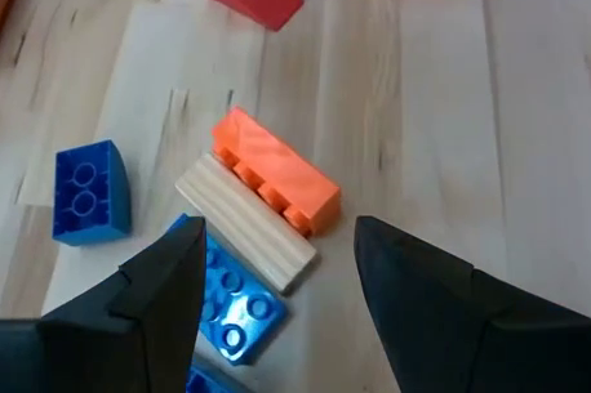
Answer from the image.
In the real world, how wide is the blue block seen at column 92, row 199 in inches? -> 1.4 in
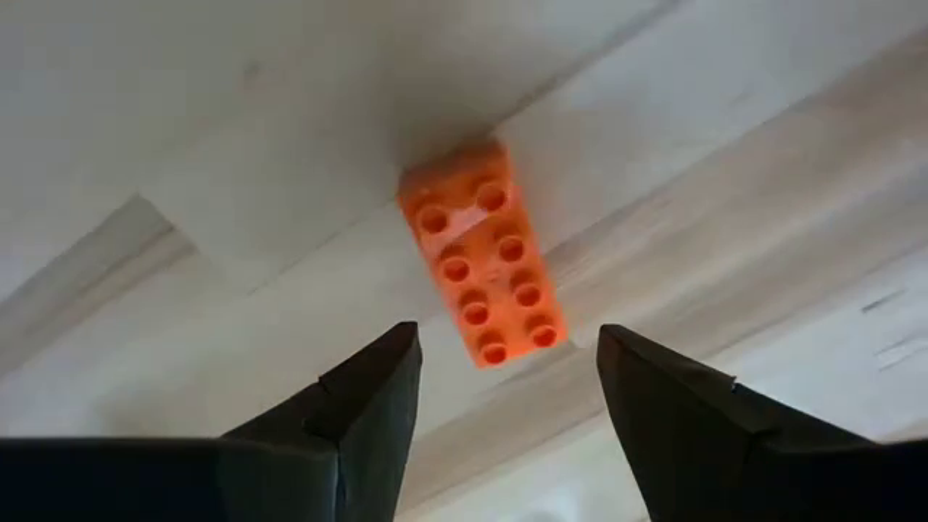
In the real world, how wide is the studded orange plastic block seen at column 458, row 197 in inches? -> 1.2 in
